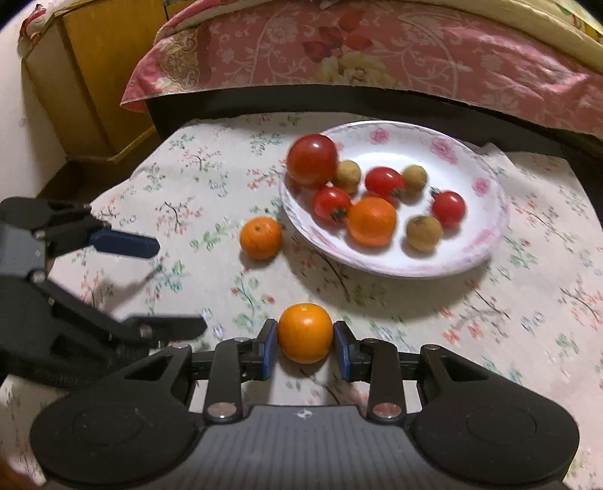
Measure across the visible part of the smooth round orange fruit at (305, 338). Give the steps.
Real size ~ 3.1 cm
Endpoints: (305, 303), (305, 364)
Size in pixels = 364 - 303 = 61 px
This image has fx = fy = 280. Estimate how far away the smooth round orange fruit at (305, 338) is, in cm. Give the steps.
Depth = focal length * real size / size in pixels = 280 * 3.1 / 61 = 14.2 cm
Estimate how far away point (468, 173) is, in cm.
21.4
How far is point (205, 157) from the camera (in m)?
0.310
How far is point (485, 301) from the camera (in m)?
0.166
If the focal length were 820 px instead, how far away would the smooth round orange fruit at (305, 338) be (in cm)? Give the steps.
Depth = focal length * real size / size in pixels = 820 * 3.1 / 61 = 41.7 cm
